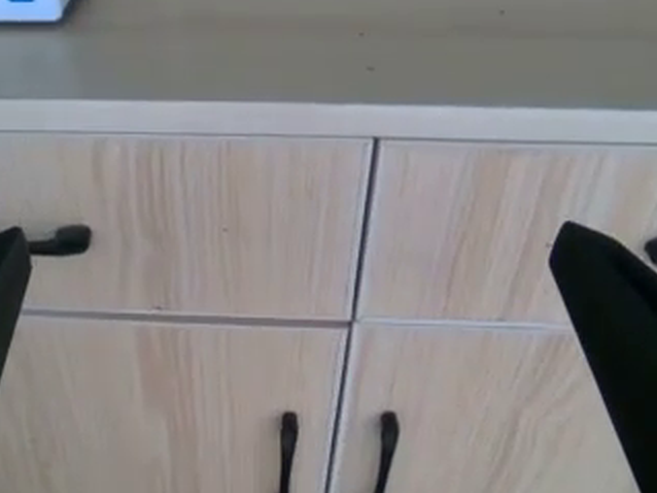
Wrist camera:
The z-distance from the camera to the spot at pixel <452, 110> is 13.8 inches.
Along the viewing axis, the spot at pixel <406, 38> lies beyond the spot at pixel <499, 151> by 2.2 inches.
The distance separating the spot at pixel <499, 151> and the spot at pixel <452, 110> is roughly 1.4 inches.
Looking at the spot at pixel <371, 192> and the spot at pixel <590, 432>, the one further back is the spot at pixel <590, 432>.
The real-world distance between the spot at pixel <371, 192> and the spot at pixel <349, 423> is approximately 8.0 inches.
The actual distance between the spot at pixel <590, 432> and the spot at pixel <412, 219> is close to 10.1 inches.
Along the optical axis, the spot at pixel <349, 423> is offset behind the spot at pixel <412, 219> by 4.3 inches.
